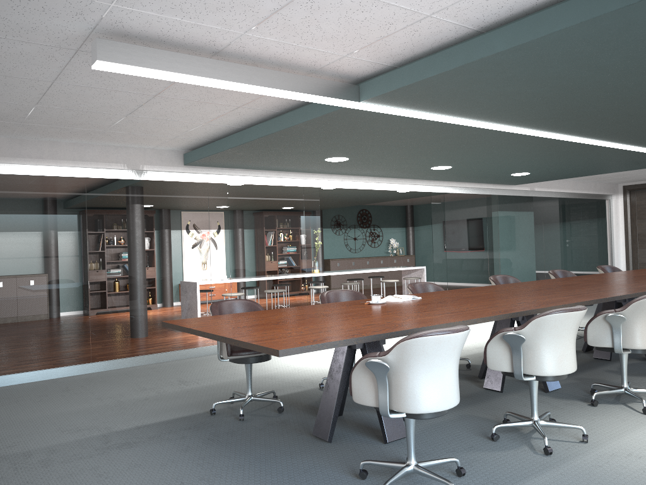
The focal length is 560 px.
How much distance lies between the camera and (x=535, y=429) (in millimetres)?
3078

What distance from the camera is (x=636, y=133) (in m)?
4.95

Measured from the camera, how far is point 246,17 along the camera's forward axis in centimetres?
258

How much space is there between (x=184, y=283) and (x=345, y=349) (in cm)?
308

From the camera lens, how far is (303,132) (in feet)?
14.5

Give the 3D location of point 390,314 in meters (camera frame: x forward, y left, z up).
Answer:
(3.39, -0.41, -0.43)

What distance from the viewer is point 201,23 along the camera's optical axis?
2.62 metres

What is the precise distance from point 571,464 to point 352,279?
7606mm

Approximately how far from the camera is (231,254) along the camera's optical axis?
20.6ft

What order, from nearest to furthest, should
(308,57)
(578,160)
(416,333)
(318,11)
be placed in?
(416,333)
(318,11)
(308,57)
(578,160)

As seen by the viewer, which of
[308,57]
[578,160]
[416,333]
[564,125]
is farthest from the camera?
[578,160]

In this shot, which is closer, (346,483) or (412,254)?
(346,483)

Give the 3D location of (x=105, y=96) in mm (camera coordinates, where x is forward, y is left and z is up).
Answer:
(3783, 1470, 983)

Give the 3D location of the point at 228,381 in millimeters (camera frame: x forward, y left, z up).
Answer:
(4831, 814, -1196)

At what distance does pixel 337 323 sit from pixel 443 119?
1.83 metres

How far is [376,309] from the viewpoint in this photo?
364 centimetres

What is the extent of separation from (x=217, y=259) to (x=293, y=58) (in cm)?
343

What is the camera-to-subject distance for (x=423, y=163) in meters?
6.32

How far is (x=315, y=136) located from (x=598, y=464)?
302 centimetres

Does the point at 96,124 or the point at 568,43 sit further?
the point at 96,124

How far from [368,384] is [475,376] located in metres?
2.45

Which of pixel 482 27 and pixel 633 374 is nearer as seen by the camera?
pixel 482 27

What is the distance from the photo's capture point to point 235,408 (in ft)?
13.0
